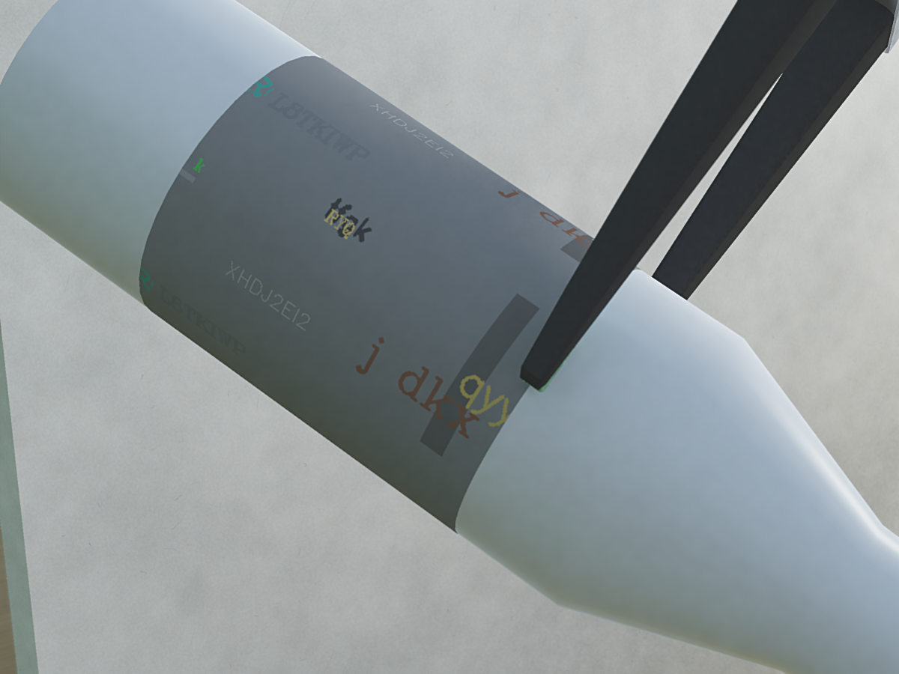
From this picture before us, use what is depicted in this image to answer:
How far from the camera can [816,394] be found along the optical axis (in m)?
0.833

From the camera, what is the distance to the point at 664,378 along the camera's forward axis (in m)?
0.296

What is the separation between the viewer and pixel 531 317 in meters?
0.300

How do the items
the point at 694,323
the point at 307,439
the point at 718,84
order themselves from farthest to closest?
the point at 307,439 → the point at 694,323 → the point at 718,84

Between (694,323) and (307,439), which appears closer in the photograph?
(694,323)

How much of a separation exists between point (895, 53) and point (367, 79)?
0.991 ft

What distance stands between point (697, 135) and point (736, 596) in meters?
0.079

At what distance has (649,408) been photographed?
294mm

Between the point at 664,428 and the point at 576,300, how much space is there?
0.028 meters

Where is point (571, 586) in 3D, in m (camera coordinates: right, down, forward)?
(0.021, 0.044, 0.304)

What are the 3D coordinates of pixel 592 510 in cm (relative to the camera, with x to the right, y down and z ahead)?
(2.4, 2.9, 29.4)

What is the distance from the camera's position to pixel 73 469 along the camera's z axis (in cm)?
60.0

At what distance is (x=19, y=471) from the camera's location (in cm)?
58.8

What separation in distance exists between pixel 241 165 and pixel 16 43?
27.4 centimetres

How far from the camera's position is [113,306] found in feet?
1.959

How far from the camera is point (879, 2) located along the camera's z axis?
0.358 metres

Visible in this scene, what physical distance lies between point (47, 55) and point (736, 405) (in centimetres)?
14.1

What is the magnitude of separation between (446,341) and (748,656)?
77 mm

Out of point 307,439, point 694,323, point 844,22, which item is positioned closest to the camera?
point 694,323

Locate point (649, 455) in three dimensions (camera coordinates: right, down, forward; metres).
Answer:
(0.034, 0.020, 0.292)

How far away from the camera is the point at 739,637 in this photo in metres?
0.302

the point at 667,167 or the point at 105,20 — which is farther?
the point at 105,20
